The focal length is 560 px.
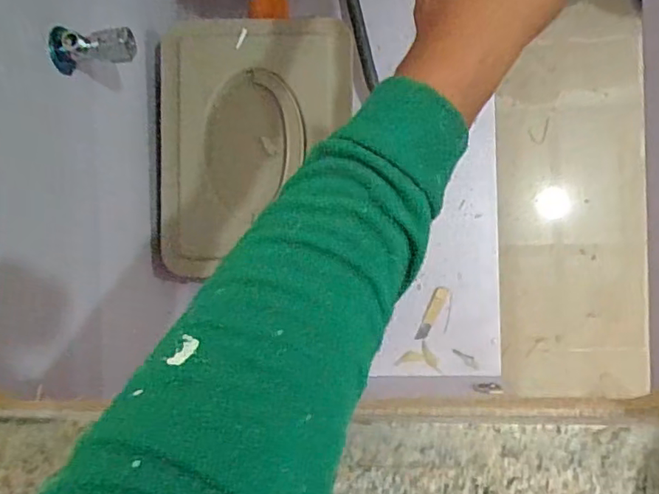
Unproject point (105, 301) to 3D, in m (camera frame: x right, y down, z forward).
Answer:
(-0.258, 0.063, 0.647)

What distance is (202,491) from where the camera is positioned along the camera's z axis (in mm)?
197

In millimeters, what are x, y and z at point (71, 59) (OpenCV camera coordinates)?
(-268, -196, 584)

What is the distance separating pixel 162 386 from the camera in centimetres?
20.4

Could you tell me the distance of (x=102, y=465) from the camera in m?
0.194

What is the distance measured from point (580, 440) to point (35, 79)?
534 millimetres

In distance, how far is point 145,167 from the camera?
0.736 meters

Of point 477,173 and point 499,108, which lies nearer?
point 477,173

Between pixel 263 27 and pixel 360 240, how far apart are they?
0.605 meters

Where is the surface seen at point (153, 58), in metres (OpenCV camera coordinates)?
(-0.245, -0.262, 0.777)

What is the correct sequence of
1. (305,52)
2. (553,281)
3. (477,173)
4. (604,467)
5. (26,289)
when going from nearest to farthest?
(604,467) → (26,289) → (305,52) → (477,173) → (553,281)

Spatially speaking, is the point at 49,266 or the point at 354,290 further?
the point at 49,266

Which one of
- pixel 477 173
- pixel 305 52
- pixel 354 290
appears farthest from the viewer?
pixel 477 173

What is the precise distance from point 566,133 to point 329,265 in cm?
97.8

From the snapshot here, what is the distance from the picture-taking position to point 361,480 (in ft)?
0.943

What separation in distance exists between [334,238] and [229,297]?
0.156 ft

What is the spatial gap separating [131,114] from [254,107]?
0.157m

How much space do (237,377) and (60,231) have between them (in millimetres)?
436

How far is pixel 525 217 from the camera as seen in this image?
111.1 cm

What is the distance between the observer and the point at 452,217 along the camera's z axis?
1003 mm

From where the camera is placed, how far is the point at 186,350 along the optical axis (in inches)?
8.33

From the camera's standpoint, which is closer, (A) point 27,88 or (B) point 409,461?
(B) point 409,461

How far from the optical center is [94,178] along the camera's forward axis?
63.5cm
